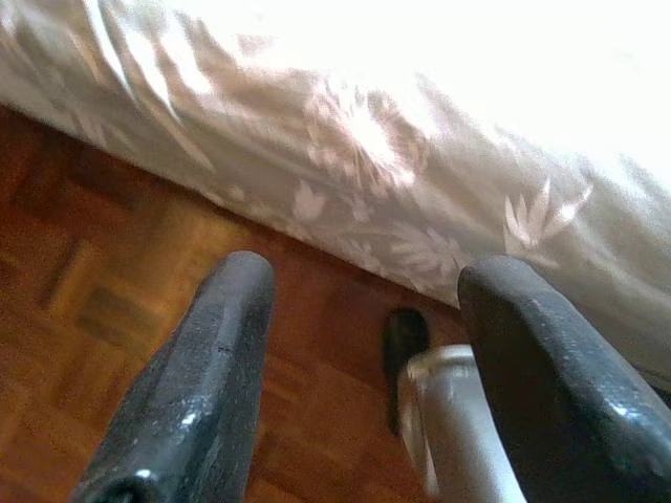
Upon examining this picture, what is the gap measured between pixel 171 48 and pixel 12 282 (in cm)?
76.7

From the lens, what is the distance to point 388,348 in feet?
2.227

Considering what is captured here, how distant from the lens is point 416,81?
252 mm

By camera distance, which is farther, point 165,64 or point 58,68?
point 58,68

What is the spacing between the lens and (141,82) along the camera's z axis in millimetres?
290

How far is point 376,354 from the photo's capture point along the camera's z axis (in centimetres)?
68.6

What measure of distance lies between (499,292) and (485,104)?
199 mm

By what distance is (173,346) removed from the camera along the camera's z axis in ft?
0.209

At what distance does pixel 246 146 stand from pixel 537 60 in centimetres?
19.8

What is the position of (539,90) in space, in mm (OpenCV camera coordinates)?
(121, -94, 247)

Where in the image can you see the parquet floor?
(94, 293)

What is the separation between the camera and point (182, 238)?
2.402 feet

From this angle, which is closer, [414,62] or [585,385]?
[585,385]

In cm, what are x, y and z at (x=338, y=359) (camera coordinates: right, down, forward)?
(0.4, 18.0, 68.7)

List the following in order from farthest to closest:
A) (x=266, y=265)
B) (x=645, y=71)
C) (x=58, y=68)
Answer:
(x=58, y=68) → (x=645, y=71) → (x=266, y=265)

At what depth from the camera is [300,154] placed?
0.294 m

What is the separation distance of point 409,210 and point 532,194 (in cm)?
8.1

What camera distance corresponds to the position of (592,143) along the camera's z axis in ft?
0.805
